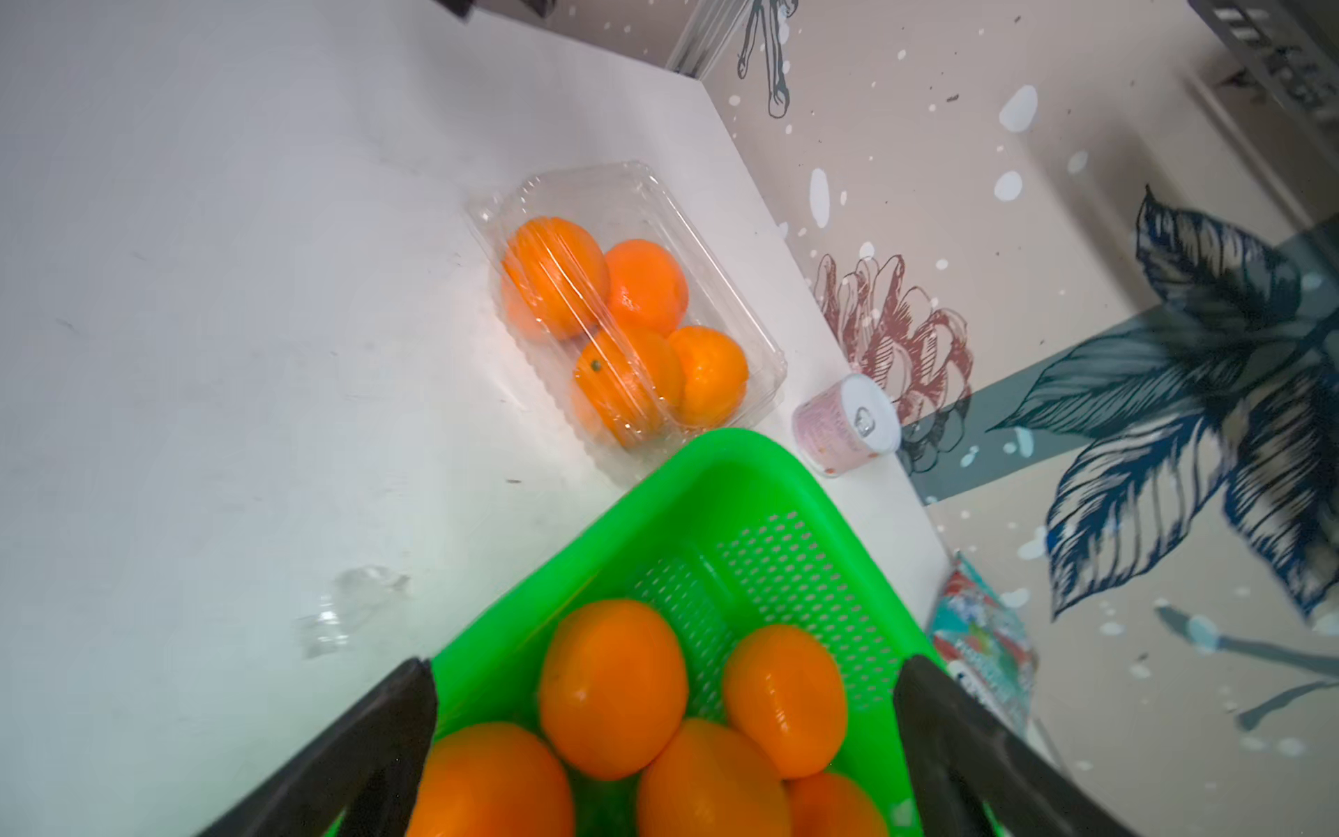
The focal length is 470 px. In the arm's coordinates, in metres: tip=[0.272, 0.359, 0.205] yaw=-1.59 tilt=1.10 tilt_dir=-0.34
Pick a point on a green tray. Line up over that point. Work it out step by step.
Green tray: pixel (727, 542)
Where the gripper would land: (466, 702)
Error right in the image ≈ 0.143 m
Error up in the image ≈ 0.091 m
Image right, in the arm's axes = (cos(yaw), sin(yaw)) = (cos(-1.59), sin(-1.59)) = (-0.019, -1.000)
Image up, in the arm's axes = (-sin(yaw), cos(yaw)) = (1.000, -0.019)
Move = error right × image right + error up × image up = 0.143 × (-0.019, -1.000) + 0.091 × (1.000, -0.019) = (0.088, -0.145) m
New position = tip + move = (0.272, 0.359) + (0.088, -0.145) = (0.360, 0.214) m
Length of the move = √(0.088² + (-0.145)²) = 0.170 m
Lined up to begin with (within 0.02 m)? 0.170 ≥ 0.02, so no
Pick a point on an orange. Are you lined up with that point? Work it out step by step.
Orange: pixel (616, 675)
Where the gripper would land: (466, 702)
Error right in the image ≈ 0.051 m
Error up in the image ≈ 0.010 m
Image right, in the arm's axes = (cos(yaw), sin(yaw)) = (cos(-1.59), sin(-1.59)) = (-0.019, -1.000)
Image up, in the arm's axes = (-sin(yaw), cos(yaw)) = (1.000, -0.019)
Move = error right × image right + error up × image up = 0.051 × (-0.019, -1.000) + 0.010 × (1.000, -0.019) = (0.009, -0.051) m
New position = tip + move = (0.272, 0.359) + (0.009, -0.051) = (0.281, 0.308) m
Length of the move = √(0.009² + (-0.051)²) = 0.052 m
Lined up (within 0.02 m)? 0.052 ≥ 0.02, so no
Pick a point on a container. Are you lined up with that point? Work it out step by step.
Container: pixel (848, 428)
Where the gripper would land: (466, 702)
Error right in the image ≈ 0.259 m
Error up in the image ≈ 0.196 m
Image right, in the arm's axes = (cos(yaw), sin(yaw)) = (cos(-1.59), sin(-1.59)) = (-0.019, -1.000)
Image up, in the arm's axes = (-sin(yaw), cos(yaw)) = (1.000, -0.019)
Move = error right × image right + error up × image up = 0.259 × (-0.019, -1.000) + 0.196 × (1.000, -0.019) = (0.191, -0.263) m
New position = tip + move = (0.272, 0.359) + (0.191, -0.263) = (0.463, 0.096) m
Length of the move = √(0.191² + (-0.263)²) = 0.325 m
Lined up (within 0.02 m)? 0.325 ≥ 0.02, so no
